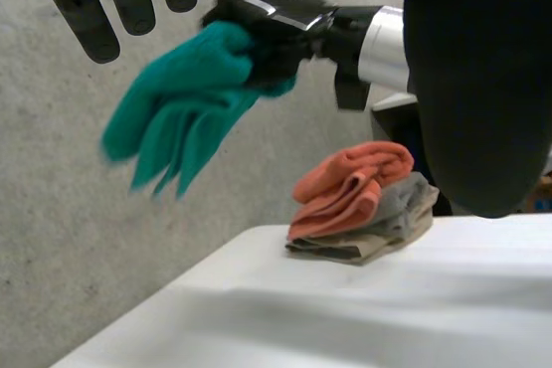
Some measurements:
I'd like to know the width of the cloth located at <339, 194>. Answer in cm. Roughly 12.2 cm.
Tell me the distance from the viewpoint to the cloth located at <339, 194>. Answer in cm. 63.2 cm from the camera.
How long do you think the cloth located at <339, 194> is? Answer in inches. Looks like 7.9 in.
